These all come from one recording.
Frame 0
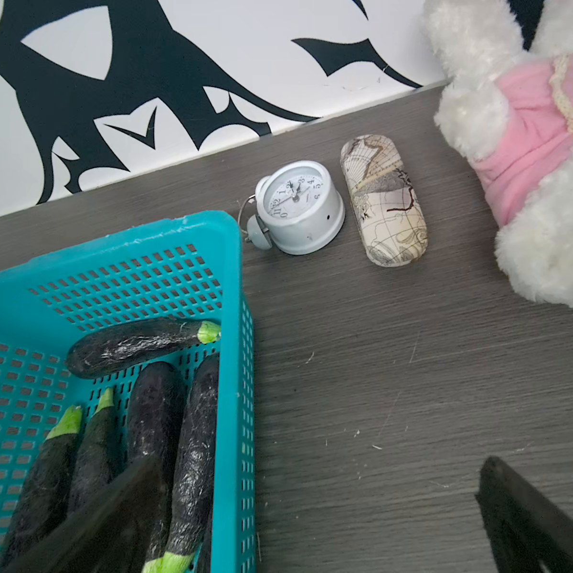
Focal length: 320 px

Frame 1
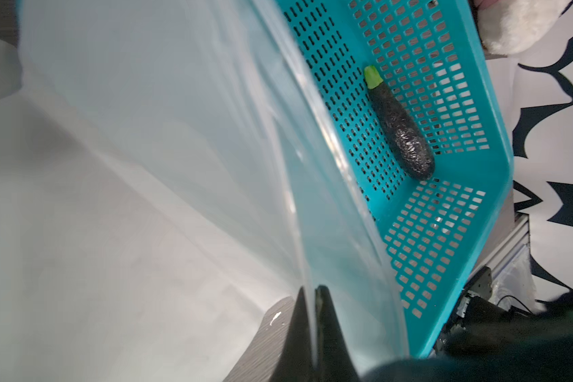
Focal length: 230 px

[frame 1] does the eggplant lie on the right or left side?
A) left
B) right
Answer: B
